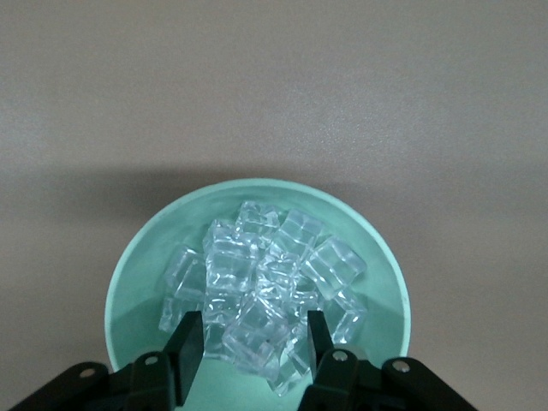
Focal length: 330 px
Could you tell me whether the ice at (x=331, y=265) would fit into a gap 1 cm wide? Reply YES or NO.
NO

